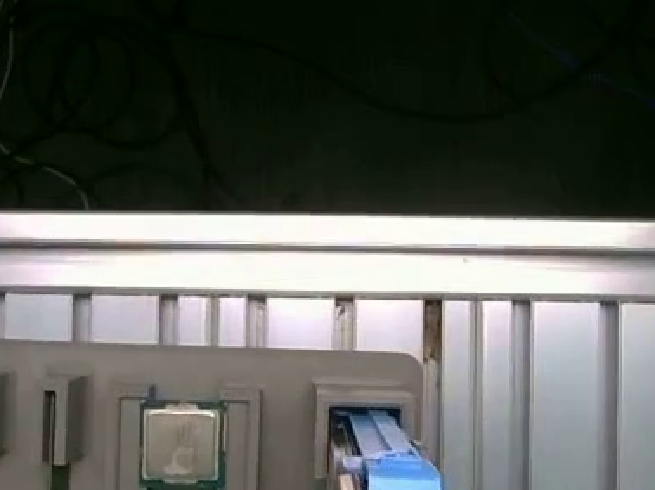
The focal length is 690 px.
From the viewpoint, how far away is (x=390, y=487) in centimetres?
14.5

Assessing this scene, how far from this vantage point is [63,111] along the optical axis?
116.5cm

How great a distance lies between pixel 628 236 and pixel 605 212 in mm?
908

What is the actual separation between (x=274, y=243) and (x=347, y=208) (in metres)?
0.842

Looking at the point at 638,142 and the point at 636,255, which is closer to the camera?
the point at 636,255

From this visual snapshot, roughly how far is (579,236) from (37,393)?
0.244 metres

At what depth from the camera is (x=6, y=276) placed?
12.06 inches

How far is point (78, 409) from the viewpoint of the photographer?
283mm

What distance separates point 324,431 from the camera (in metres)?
0.258

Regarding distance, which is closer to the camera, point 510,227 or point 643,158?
point 510,227

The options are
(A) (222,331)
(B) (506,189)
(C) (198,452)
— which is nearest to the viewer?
(C) (198,452)

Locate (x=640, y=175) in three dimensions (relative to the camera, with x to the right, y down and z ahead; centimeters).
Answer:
(52.0, -11.4, 116.2)

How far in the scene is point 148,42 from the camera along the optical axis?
1171 mm

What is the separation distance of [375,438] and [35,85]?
45.05 inches

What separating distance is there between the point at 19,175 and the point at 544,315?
105.9 cm

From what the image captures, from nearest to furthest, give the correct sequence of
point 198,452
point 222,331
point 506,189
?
point 198,452, point 222,331, point 506,189

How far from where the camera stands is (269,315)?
1.005 feet

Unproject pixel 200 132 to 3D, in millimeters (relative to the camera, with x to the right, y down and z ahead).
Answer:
(-213, -186, 1158)

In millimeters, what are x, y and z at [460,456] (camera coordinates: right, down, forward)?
(59, 95, 301)

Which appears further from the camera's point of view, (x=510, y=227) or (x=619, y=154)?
(x=619, y=154)

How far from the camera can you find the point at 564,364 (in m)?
0.307

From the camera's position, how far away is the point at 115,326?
0.998 ft

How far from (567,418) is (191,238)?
187mm
